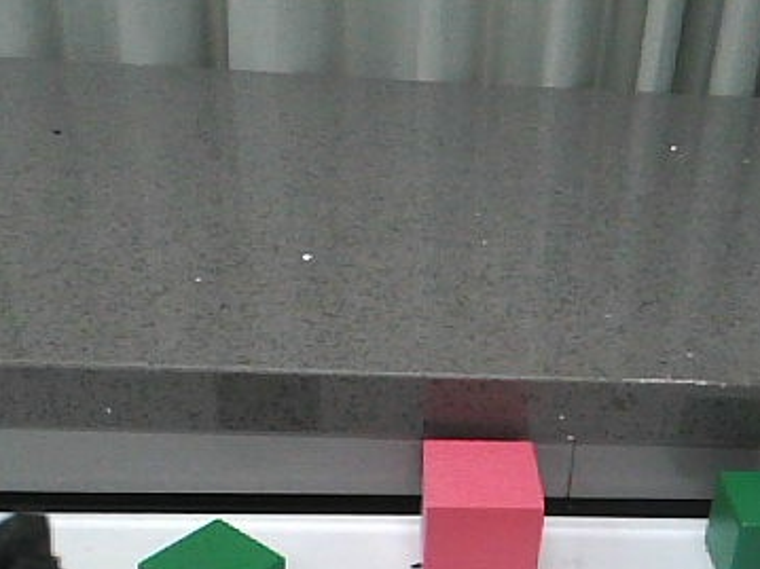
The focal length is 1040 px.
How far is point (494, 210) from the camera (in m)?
0.770
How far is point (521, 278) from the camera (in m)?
0.666
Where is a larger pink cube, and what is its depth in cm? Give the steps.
Location: (481, 485)
Edge pixels: (424, 519), (543, 519)
Span in the image = 543 − 424 = 119 px
Physical span ≈ 5.8 cm
Distance = focal length × physical span ÷ span in the image = 1040 × 5.8 ÷ 119 = 50.7 cm
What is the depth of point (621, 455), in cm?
58.4
